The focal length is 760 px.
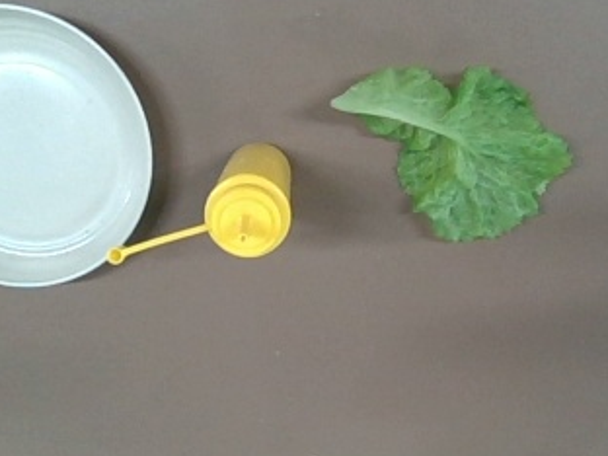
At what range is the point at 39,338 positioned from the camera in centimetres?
59.9

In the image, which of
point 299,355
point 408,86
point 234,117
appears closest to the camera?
point 408,86

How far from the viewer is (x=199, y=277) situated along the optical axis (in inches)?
22.84

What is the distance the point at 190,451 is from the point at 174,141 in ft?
0.833

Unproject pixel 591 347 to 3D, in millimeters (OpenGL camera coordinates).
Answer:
(226, -94, -579)

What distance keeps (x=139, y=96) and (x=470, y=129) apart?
9.30 inches

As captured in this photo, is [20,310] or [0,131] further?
[20,310]

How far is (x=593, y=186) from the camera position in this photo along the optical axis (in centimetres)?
54.8

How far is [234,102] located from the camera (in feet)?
1.790

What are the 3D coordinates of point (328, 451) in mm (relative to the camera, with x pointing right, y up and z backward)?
(20, -183, -612)

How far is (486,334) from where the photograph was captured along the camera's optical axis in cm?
58.1

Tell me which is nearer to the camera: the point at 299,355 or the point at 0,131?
the point at 0,131

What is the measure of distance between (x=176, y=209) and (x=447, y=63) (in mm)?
224

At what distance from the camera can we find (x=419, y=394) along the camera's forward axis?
1.956 ft

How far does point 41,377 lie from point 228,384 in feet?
0.490

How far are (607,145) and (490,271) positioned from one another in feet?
0.413

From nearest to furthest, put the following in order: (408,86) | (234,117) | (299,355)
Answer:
1. (408,86)
2. (234,117)
3. (299,355)

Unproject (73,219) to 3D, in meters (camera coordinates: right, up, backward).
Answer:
(-0.170, 0.006, -0.565)

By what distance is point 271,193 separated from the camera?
41.9 cm

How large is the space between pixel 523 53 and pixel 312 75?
149 millimetres

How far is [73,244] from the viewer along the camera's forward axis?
56.5 centimetres

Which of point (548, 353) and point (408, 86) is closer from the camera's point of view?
point (408, 86)

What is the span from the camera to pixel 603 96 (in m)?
0.531
